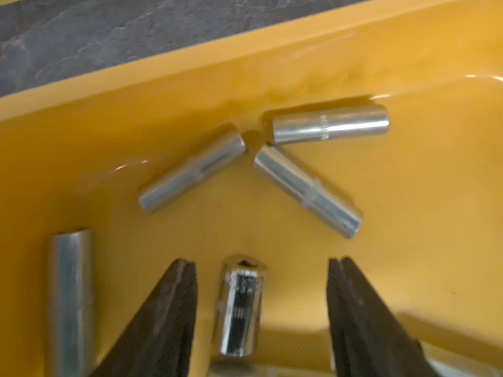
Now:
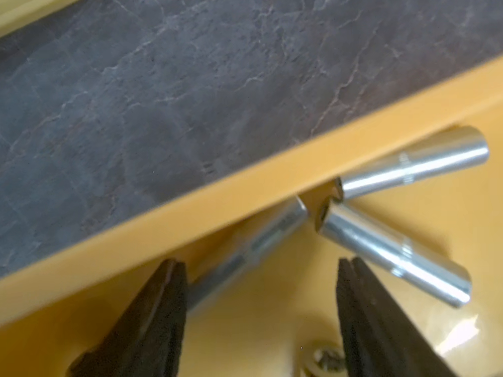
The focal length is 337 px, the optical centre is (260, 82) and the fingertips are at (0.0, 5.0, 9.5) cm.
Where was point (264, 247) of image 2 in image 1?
[209, 170]
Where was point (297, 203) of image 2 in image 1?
[238, 138]
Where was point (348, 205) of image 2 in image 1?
[277, 149]
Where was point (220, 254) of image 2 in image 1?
[176, 171]
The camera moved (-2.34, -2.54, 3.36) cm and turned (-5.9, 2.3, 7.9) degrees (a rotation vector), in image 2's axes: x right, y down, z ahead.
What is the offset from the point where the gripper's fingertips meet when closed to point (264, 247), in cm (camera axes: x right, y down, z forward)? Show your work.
In image 1: (209, 170)
Lens distortion: small
With the camera's turn undone = (209, 170) rotated by (5.9, -2.3, -7.9) degrees = (206, 141)
Parallax in y = 141 - 247 = -106 px
Pixels from centre = 141 - 82 = 59 px
Depth = (focal length * move down - pixels from centre * move ahead) / parallax = (337 * (-2.54) - 59 * 3.36) / (-106) = (-855.98 - 198.24) / (-106) = -1054.22 / (-106) = 9.9 cm
Right of the camera ~ 0.1 cm
Down from the camera ~ 4.5 cm
Offset = (right, down, depth) - fingertips = (0.1, 4.5, 9.9) - (0.0, 5.0, 9.5) = (0.1, -0.5, 0.4) cm
Between the fingers? maybe
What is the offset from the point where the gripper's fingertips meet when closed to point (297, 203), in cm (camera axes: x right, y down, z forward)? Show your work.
In image 1: (238, 138)
Lens distortion: small
With the camera's turn undone = (238, 138) rotated by (5.9, -2.3, -7.9) degrees = (230, 106)
Parallax in y = 106 - 203 = -97 px
Pixels from centre = 106 - 82 = 24 px
Depth = (focal length * move down - pixels from centre * move ahead) / parallax = (337 * (-2.54) - 24 * 3.36) / (-97) = (-855.98 - 80.64) / (-97) = -936.62 / (-97) = 9.7 cm
Right of the camera ~ 1.1 cm
Down from the camera ~ 3.2 cm
Offset = (right, down, depth) - fingertips = (1.1, 3.2, 9.7) - (0.0, 5.0, 9.5) = (1.1, -1.8, 0.2) cm
Between the fingers? maybe
